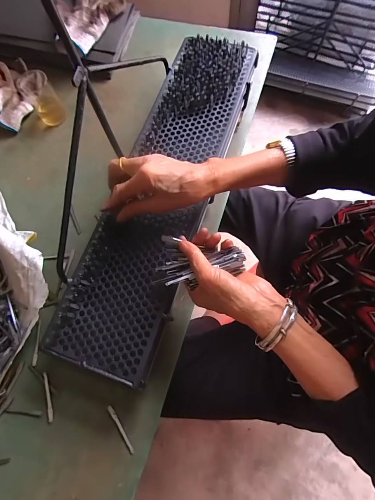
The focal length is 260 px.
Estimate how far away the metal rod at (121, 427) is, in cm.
36.8
